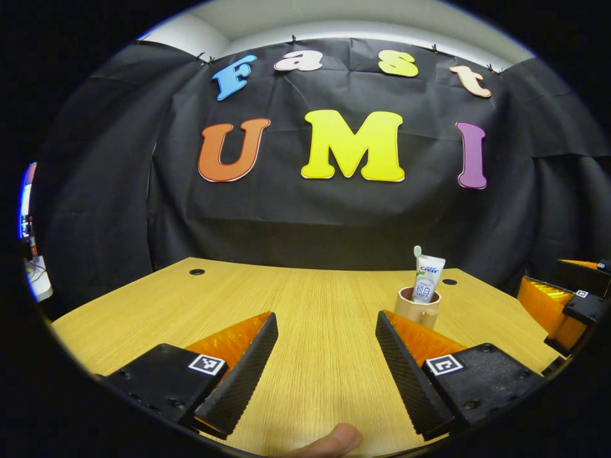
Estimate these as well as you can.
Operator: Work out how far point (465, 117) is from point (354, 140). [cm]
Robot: 41.7
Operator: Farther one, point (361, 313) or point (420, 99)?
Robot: point (420, 99)
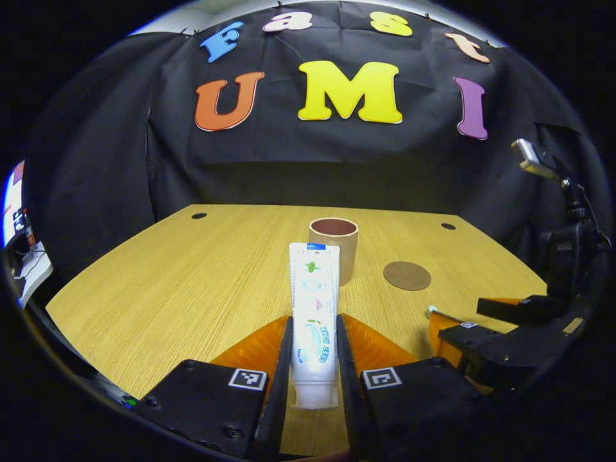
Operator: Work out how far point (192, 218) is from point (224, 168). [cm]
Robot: 22.9
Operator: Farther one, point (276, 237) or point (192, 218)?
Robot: point (192, 218)
